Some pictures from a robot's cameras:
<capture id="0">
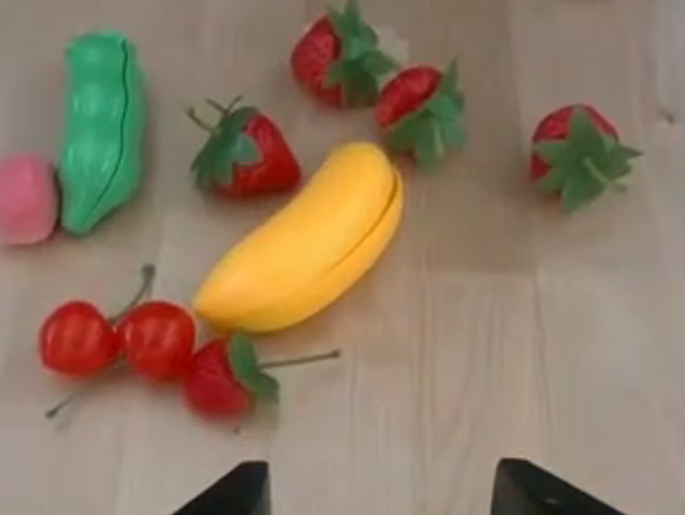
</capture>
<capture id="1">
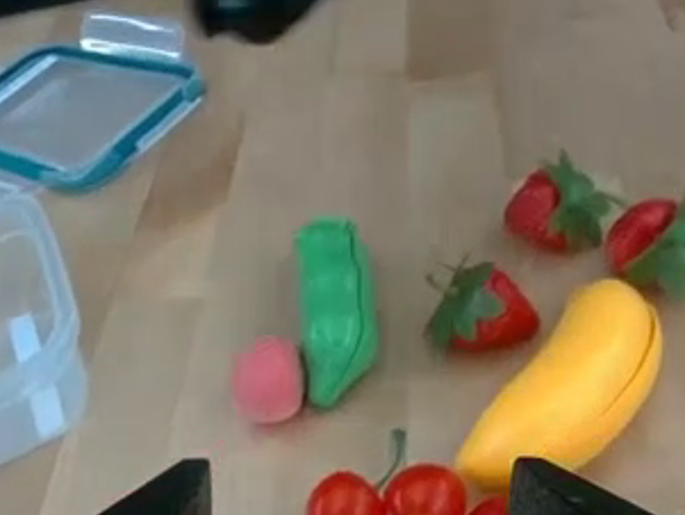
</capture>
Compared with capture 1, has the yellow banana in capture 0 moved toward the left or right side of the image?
left
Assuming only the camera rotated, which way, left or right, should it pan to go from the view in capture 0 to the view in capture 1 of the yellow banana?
left
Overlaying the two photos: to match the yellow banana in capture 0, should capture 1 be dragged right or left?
left
